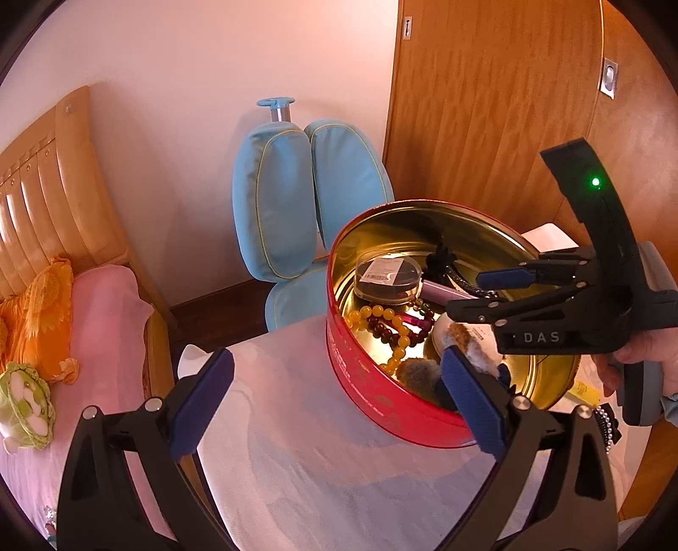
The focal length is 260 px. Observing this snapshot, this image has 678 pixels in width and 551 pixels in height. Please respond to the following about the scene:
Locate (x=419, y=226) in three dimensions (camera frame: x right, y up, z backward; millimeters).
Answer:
(107, 67, -317)

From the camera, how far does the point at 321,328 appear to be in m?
0.265

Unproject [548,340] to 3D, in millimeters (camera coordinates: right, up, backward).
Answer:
(107, -31, -96)

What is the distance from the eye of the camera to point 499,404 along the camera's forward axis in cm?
6.6

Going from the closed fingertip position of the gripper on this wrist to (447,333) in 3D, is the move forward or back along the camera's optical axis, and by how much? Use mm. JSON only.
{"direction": "forward", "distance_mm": 35}

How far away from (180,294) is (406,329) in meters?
1.100

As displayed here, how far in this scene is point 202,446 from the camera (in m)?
0.170

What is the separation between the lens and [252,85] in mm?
618

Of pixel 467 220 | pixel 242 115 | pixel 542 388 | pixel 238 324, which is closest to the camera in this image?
pixel 542 388

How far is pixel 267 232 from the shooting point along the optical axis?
21.95 inches

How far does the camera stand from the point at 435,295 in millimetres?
278

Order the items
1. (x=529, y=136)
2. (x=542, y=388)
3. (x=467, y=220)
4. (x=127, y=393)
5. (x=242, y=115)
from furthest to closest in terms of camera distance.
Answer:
1. (x=242, y=115)
2. (x=529, y=136)
3. (x=127, y=393)
4. (x=467, y=220)
5. (x=542, y=388)

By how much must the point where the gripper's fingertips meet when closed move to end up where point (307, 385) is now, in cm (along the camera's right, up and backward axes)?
(-2.6, -6.3, -9.1)

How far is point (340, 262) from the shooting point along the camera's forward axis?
0.869 feet

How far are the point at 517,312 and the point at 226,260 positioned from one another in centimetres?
108.4

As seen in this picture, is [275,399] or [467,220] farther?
[467,220]

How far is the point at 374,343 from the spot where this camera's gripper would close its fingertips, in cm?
13.2

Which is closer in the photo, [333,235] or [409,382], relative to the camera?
[409,382]

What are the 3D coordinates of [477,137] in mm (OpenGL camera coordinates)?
(419, 415, -606)

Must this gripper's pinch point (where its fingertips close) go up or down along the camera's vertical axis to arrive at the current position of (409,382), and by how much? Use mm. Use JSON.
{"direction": "down", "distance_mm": 52}

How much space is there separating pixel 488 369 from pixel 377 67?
1.032m

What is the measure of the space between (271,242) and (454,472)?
542 millimetres

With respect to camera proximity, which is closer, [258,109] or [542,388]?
[542,388]

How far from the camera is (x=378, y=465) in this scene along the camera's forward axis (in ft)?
0.564

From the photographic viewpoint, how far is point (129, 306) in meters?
0.570

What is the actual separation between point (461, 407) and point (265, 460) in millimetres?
169

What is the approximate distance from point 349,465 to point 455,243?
30.1 centimetres
